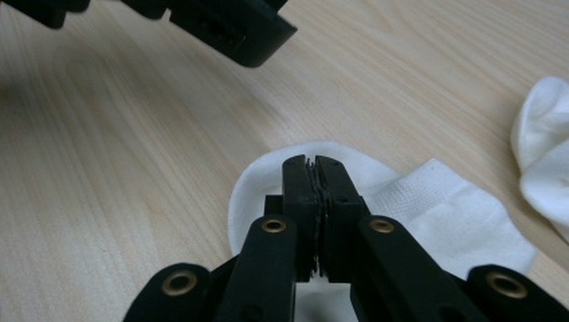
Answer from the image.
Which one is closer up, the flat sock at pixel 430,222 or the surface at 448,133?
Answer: the flat sock at pixel 430,222
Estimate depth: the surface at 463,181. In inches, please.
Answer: 4in
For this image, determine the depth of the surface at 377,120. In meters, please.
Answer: 0.15m
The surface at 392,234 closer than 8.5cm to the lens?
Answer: yes
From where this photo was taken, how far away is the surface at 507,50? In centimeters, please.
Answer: 18cm
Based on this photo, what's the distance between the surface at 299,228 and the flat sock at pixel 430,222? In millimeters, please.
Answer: 58mm
